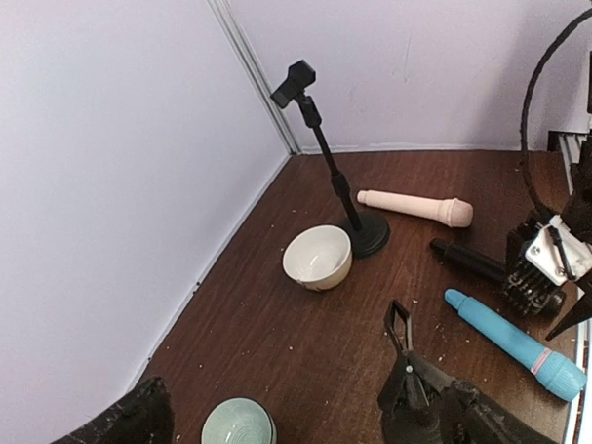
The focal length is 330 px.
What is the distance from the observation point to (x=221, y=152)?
2.542 feet

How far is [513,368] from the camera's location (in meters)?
0.33

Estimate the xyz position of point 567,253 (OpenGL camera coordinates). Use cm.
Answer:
(19.7, -2.1, -18.2)

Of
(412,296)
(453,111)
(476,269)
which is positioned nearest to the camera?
(476,269)

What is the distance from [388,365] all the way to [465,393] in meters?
0.37

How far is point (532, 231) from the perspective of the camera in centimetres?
25.4

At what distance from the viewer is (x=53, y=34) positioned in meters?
0.42

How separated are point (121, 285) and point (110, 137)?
0.29 metres

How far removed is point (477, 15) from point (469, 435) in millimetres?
689

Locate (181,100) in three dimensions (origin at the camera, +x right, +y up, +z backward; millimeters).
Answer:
(-255, 271, -673)

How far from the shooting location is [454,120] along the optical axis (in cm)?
68.3

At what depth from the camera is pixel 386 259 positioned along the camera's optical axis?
54.1cm

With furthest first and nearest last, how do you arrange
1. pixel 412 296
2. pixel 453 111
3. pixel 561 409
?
pixel 453 111 → pixel 412 296 → pixel 561 409

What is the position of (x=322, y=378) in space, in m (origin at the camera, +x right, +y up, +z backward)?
(0.037, -0.225, -0.436)

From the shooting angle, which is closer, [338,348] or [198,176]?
[338,348]

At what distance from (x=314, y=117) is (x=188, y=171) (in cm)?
37.5

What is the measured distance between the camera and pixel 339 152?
2.774ft

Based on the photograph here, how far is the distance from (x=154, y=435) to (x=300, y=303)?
48.4 centimetres

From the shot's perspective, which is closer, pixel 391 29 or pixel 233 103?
pixel 391 29

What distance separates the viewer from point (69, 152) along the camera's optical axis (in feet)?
1.60

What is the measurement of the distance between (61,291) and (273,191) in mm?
551

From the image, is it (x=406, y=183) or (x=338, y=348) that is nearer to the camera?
(x=338, y=348)

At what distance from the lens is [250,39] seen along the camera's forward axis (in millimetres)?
771
